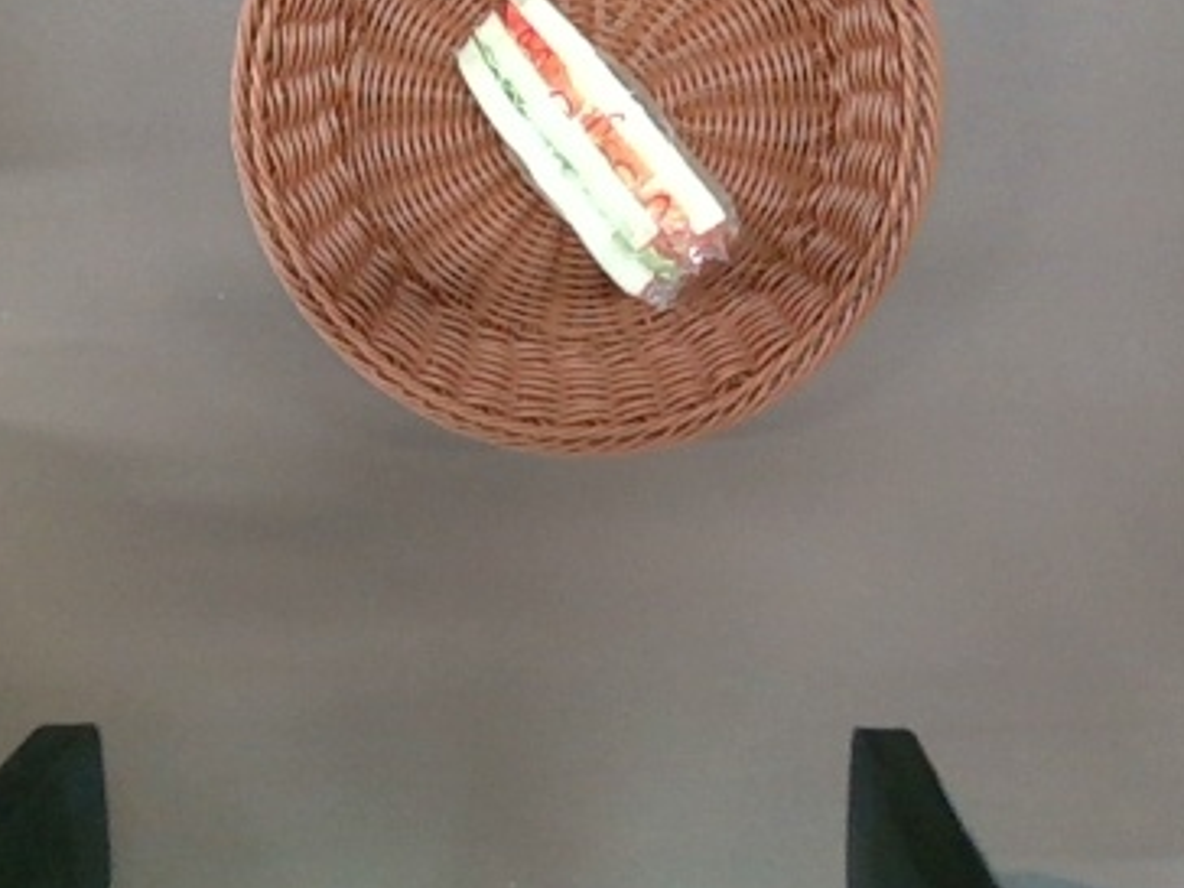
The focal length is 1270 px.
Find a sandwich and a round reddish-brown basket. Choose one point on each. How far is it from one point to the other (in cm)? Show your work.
Sandwich: pixel (596, 148), depth ≈ 48.4 cm
Round reddish-brown basket: pixel (346, 261), depth ≈ 56.0 cm
Offset in the image plane ≈ 11.7 cm
Depth offset = 56.0 − 48.4 = 7.6 cm
Straight-line distance = √(offset in the image plane² + depth offset²) = √(11.7² + 7.6²) = 14.0 cm
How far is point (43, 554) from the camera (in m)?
0.64
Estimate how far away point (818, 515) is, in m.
0.63
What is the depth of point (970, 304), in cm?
60.1
